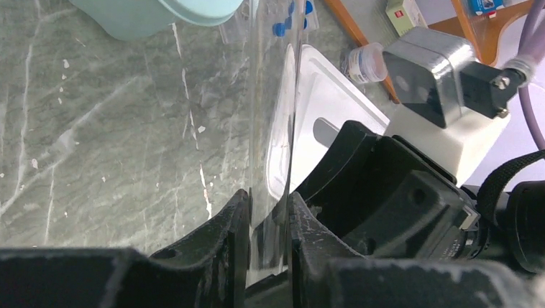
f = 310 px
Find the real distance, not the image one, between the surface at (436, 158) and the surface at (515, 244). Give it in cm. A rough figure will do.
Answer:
approximately 7cm
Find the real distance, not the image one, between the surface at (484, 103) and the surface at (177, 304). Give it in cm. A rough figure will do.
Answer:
approximately 16cm
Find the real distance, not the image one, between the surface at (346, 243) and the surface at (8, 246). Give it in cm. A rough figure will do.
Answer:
approximately 24cm
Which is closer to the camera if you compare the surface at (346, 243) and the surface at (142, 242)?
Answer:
the surface at (346, 243)
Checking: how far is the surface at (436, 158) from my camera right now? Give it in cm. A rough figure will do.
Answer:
approximately 16cm
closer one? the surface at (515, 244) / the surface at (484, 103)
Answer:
the surface at (484, 103)
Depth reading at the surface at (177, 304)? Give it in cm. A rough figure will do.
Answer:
approximately 4cm
